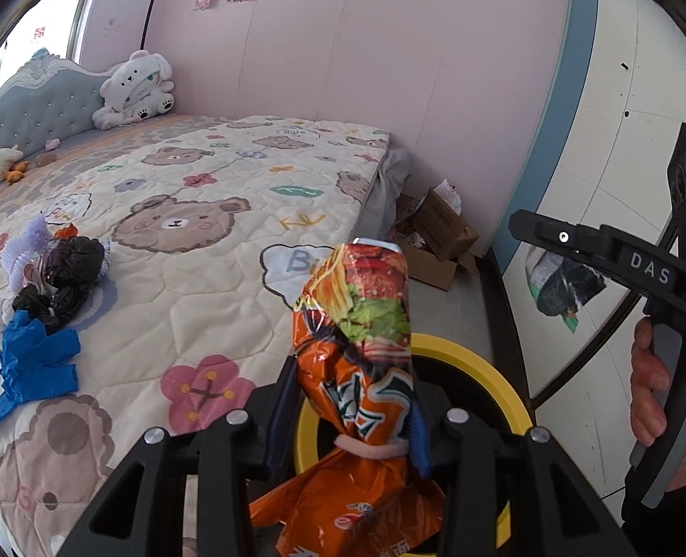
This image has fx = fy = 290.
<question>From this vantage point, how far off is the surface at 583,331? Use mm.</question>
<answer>566 millimetres.</answer>
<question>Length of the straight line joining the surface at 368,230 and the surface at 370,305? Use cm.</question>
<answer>49.0 centimetres.</answer>
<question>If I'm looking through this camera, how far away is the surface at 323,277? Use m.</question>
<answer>0.122 metres.</answer>
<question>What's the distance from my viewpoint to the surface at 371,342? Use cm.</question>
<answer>9.2 centimetres.</answer>
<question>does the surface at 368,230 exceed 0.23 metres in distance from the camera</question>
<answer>Yep.</answer>
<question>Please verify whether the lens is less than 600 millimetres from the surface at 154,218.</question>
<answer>Yep.</answer>
